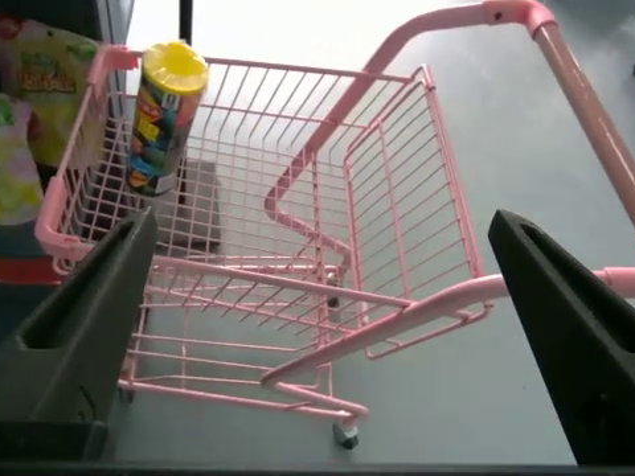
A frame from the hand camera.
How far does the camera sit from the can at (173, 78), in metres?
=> roughly 0.443 metres
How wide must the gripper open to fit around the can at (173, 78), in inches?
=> roughly 2.4 inches
